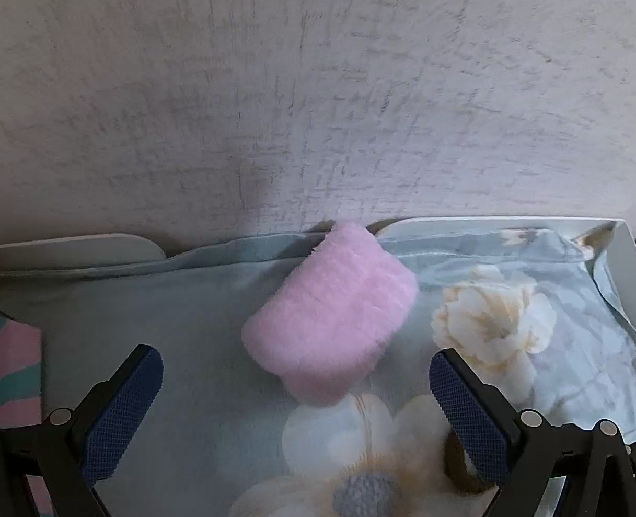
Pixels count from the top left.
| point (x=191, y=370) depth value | 13.6 centimetres. |
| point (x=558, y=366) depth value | 16.6 centimetres. |
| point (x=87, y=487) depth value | 4.1 centimetres. |
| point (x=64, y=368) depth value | 12.0 centimetres. |
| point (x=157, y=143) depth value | 10.6 centimetres. |
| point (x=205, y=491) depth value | 11.1 centimetres. |
